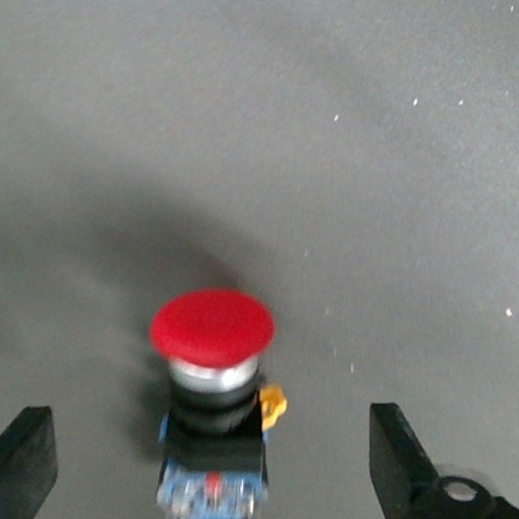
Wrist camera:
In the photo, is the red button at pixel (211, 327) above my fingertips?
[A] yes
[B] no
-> A
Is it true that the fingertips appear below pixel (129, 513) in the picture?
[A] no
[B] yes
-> A
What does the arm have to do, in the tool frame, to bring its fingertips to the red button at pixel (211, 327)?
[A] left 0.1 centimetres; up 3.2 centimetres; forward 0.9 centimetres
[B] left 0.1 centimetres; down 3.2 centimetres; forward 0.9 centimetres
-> A
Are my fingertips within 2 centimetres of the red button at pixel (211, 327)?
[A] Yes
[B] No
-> B
